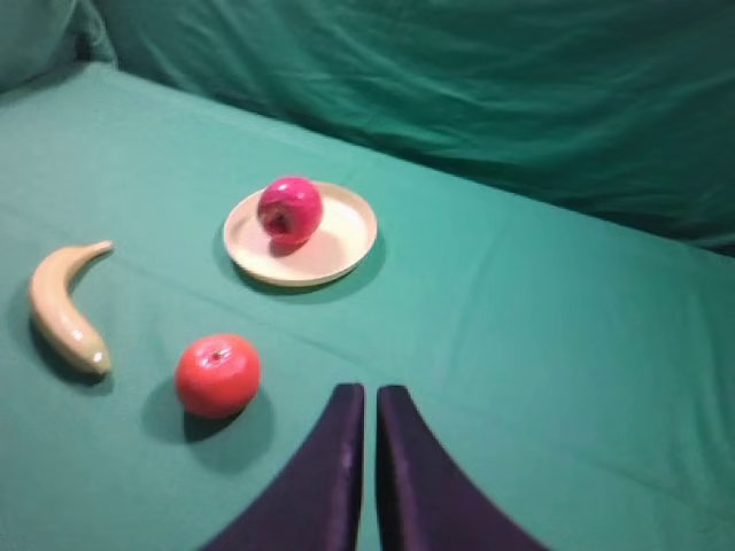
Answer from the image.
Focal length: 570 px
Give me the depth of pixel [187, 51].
I'd estimate 37.4 inches.

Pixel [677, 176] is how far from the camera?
28.4 inches.

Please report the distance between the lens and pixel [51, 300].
Roughly 22.1 inches from the viewpoint.

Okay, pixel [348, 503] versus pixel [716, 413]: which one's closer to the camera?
Closer: pixel [348, 503]

